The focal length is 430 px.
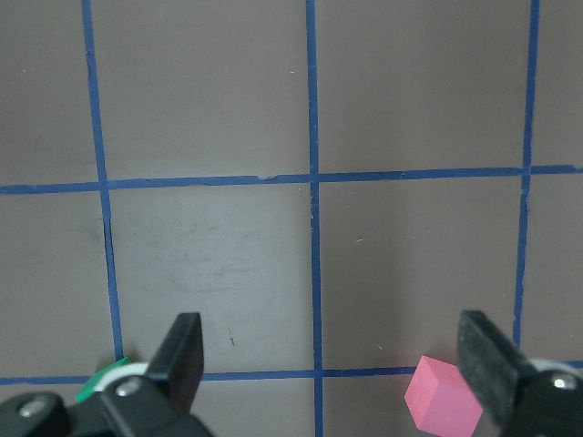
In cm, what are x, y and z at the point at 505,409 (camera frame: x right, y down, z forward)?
(5.1, 4.8, 10.5)

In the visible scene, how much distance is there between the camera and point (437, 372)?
1.551 feet

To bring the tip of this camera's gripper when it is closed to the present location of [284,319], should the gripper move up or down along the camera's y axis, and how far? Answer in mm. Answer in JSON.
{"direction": "down", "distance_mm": 82}

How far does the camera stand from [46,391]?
51.6 centimetres

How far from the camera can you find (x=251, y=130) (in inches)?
18.44

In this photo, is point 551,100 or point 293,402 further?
point 293,402

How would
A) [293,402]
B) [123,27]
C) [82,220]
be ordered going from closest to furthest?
[123,27], [82,220], [293,402]

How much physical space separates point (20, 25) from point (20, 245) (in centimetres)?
24.0

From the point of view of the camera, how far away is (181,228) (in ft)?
1.593

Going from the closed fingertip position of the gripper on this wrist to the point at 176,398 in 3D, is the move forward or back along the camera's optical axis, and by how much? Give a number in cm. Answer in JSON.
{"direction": "back", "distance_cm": 4.7}

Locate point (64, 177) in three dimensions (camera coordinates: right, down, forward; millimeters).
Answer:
(-262, -45, 475)

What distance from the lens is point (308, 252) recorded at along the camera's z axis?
1.610 ft

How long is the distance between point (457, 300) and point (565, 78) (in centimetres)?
27.3

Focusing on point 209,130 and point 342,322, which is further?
point 342,322

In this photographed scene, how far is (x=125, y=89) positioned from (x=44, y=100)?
9.0cm

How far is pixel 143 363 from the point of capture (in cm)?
51.1

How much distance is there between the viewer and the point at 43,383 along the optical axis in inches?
20.25

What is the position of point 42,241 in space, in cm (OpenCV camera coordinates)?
(-29.4, 2.8, 48.7)

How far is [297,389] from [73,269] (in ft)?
0.982

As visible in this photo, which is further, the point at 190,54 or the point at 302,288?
the point at 302,288

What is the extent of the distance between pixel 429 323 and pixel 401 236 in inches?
4.43

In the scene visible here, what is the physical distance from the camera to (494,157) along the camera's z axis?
0.474m

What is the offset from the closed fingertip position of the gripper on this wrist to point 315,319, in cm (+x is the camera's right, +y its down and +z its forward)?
(0.8, 8.2, 34.4)

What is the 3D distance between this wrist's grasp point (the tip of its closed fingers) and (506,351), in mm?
63

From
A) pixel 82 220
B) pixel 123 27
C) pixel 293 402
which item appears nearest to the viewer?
pixel 123 27

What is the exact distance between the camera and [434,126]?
0.468 metres

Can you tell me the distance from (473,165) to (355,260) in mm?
169
